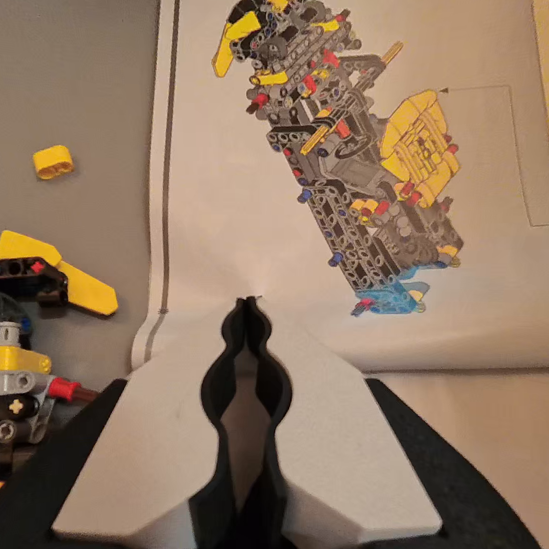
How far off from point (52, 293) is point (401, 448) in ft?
0.415

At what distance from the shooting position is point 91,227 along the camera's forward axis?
0.169m

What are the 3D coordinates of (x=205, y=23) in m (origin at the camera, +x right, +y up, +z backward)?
(-0.032, 0.107, -0.203)

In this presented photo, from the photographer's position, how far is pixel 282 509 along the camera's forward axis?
64mm

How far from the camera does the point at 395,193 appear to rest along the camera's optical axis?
16.7 cm

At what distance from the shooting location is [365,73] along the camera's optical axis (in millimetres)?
190

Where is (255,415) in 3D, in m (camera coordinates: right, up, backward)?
(-0.007, -0.052, -0.138)

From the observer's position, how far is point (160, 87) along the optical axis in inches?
7.51

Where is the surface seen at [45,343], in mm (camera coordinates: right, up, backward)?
(-90, -28, -151)

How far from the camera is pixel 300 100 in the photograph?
0.184 meters

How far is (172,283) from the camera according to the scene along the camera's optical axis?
0.157m

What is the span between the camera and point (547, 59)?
0.190 m

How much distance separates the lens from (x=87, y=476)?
6.5 centimetres
